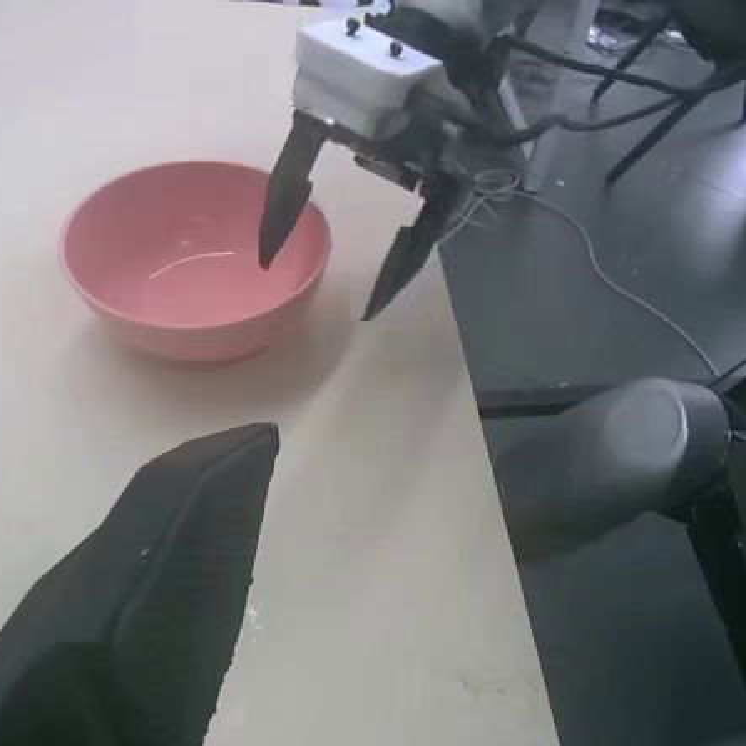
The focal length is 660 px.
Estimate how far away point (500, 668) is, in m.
0.295
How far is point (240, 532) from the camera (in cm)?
8.3
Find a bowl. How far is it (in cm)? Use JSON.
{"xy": [161, 260], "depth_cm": 38.9}
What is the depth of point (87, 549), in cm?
6.4
